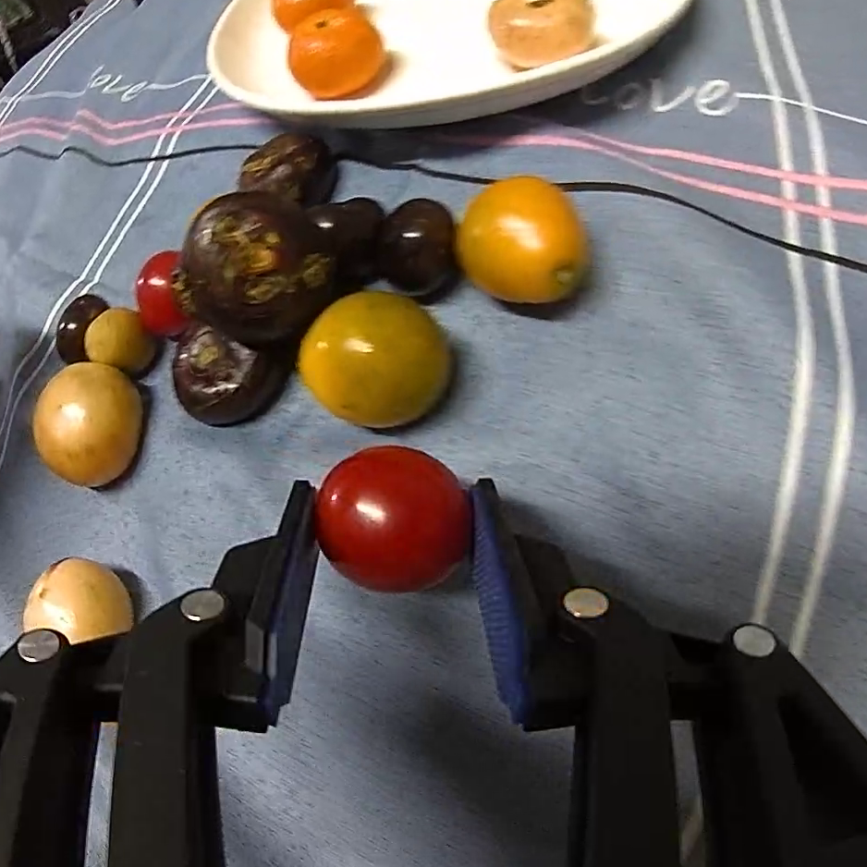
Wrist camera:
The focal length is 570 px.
Find the true width of the yellow-green fruit at [375, 356].
1.6 inches.
